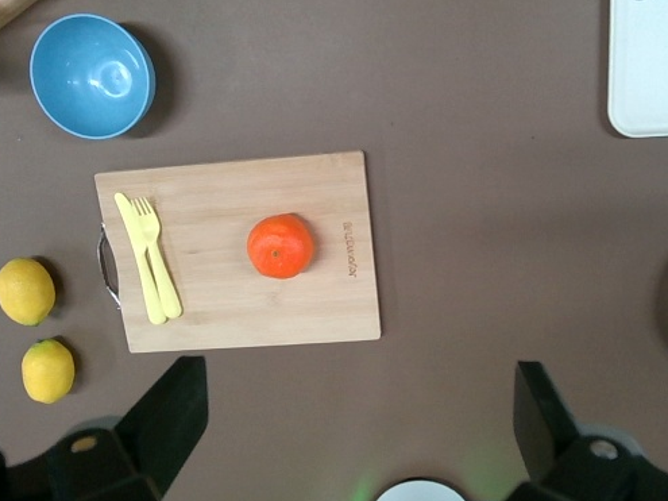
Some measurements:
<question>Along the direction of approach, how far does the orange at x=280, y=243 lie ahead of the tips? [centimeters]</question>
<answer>Roughly 41.6 centimeters.</answer>
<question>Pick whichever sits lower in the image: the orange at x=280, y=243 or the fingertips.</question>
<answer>The fingertips.</answer>
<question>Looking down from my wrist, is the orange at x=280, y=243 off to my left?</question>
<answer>Yes.</answer>
